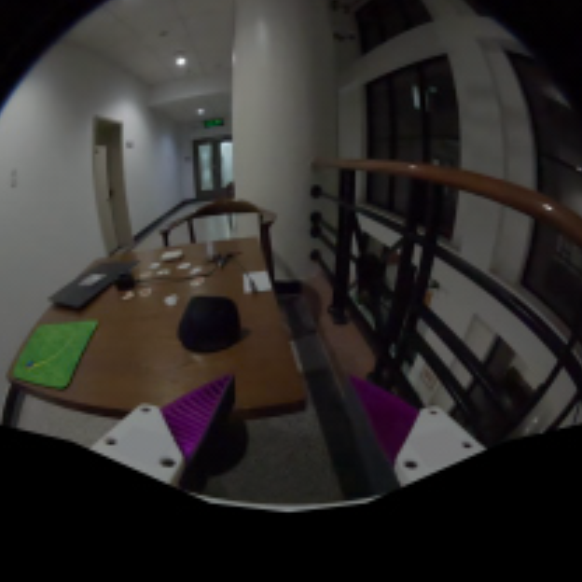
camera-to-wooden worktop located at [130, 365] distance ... 32 centimetres
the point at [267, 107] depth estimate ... 129 centimetres
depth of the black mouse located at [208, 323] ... 36 centimetres
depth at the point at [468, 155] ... 233 centimetres
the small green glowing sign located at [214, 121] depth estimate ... 523 centimetres
